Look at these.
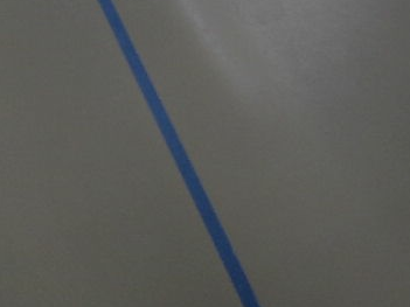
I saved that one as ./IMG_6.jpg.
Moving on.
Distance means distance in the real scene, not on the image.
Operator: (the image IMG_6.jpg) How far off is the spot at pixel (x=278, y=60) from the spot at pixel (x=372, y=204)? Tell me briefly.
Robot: Close to 0.14 metres.
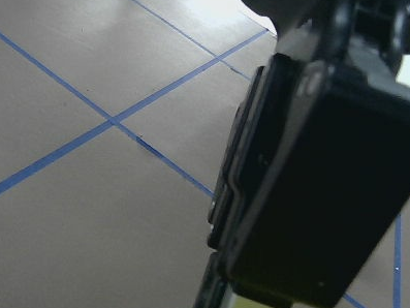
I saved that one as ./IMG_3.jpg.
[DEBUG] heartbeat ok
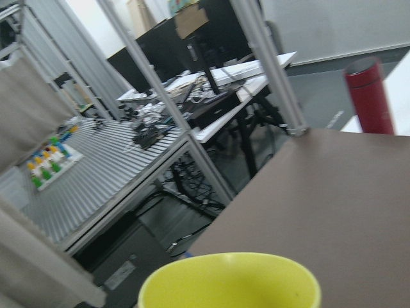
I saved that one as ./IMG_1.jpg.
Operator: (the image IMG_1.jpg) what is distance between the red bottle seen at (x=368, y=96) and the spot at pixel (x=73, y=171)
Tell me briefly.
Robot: ~1.48 metres
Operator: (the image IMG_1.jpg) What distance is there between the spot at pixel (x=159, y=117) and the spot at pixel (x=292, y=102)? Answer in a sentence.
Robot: The distance is about 0.92 metres.
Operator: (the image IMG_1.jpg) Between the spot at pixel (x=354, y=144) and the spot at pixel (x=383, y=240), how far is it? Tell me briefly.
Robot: Approximately 0.25 metres.
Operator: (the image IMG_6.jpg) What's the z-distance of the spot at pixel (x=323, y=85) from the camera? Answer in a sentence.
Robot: The camera is 0.44 metres from the spot at pixel (x=323, y=85).
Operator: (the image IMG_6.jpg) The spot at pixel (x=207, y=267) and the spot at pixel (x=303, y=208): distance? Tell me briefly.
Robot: Around 0.08 metres.
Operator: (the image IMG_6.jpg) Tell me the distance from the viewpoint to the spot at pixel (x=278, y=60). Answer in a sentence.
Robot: It's roughly 0.45 metres from the lens.
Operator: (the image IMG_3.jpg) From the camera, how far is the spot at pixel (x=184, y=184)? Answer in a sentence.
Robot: I'd say 0.58 metres.
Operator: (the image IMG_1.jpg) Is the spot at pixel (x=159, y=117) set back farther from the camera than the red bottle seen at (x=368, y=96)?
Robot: Yep
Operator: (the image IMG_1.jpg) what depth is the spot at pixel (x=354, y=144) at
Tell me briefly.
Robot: About 0.65 metres.
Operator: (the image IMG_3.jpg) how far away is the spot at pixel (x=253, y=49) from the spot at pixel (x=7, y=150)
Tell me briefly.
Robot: Estimated: 0.64 metres.
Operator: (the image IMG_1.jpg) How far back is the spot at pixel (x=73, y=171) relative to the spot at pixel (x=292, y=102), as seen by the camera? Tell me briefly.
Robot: Around 0.85 metres deeper.
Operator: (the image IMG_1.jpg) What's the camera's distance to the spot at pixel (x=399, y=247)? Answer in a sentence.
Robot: It's roughly 0.43 metres from the lens.
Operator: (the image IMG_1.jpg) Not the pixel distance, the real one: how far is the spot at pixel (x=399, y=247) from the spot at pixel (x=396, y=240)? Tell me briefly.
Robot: Straight line: 0.01 metres.
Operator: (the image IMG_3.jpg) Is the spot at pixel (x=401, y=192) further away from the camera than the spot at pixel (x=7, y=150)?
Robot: Nope
